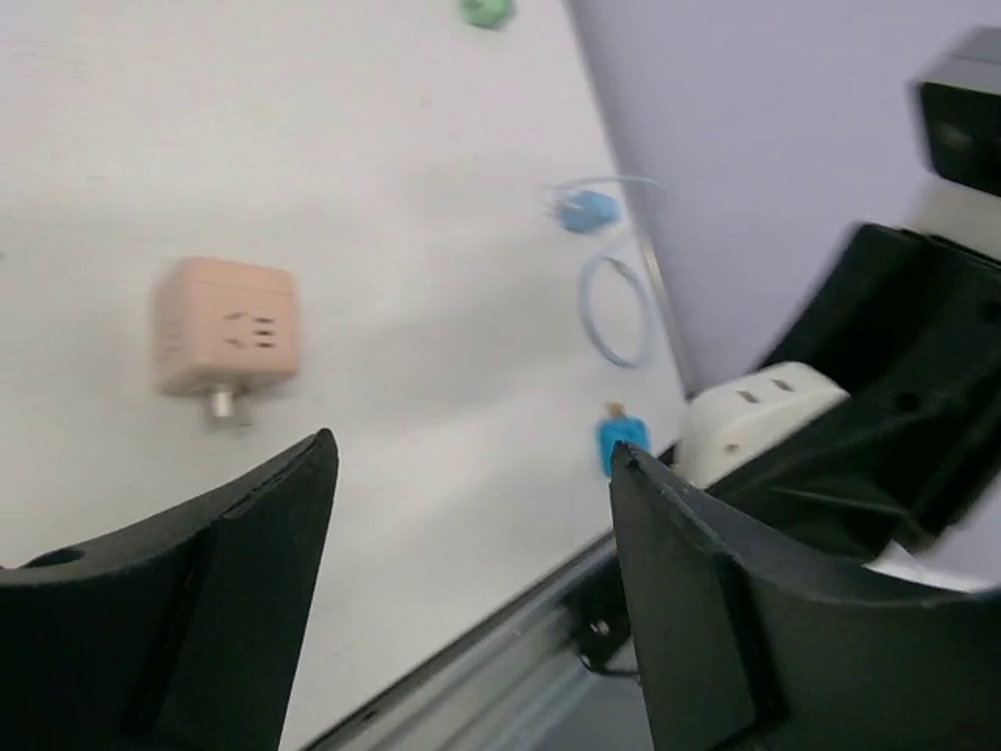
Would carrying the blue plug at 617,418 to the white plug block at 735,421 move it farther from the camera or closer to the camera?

Closer.

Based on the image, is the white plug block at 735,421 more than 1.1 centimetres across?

Yes.

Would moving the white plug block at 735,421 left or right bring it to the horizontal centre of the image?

Left.

